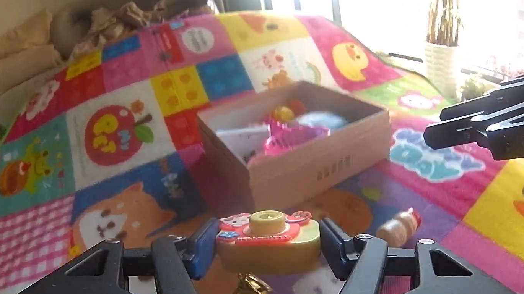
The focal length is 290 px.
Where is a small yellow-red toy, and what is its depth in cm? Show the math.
Position in the image: (263, 242)
Edge pixels: (216, 242), (319, 242)
Span in the image = 319 - 216 = 103 px
True span: about 4.6 cm
Depth = focal length * true span / span in the image = 290 * 4.6 / 103 = 13.0 cm
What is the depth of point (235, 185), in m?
0.338
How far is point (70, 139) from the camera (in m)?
0.473
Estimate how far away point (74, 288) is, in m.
0.058
